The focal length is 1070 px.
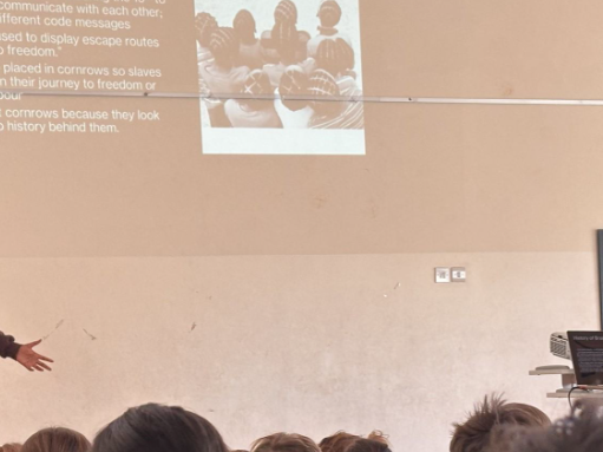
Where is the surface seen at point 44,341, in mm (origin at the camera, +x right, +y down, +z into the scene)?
(-1416, 637, 5878)

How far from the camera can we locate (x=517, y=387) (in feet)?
21.6

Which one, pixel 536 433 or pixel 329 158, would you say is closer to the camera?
pixel 536 433

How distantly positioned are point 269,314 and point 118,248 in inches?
37.6

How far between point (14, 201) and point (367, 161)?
2.09 metres

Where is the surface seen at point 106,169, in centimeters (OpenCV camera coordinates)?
(-110, -32, 608)

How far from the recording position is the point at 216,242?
20.5 feet

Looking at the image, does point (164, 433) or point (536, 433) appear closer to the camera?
point (536, 433)

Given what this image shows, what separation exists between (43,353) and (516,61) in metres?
3.41

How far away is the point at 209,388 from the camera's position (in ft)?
20.0

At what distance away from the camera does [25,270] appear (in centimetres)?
589

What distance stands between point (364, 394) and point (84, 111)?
7.54 ft

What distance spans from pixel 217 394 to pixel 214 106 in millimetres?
1676

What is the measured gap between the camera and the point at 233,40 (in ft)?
20.9

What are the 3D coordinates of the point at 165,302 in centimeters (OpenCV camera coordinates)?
(-77, 44, 610)

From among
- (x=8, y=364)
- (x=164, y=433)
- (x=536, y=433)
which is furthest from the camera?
(x=8, y=364)

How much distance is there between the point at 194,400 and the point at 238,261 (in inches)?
33.4

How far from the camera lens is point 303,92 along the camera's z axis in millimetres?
6487

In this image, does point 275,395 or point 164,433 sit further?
point 275,395

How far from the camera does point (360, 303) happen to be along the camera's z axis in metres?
6.41

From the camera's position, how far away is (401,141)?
6.62m

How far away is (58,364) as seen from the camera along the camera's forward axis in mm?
5901

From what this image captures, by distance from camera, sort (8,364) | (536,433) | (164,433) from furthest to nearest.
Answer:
(8,364) → (164,433) → (536,433)
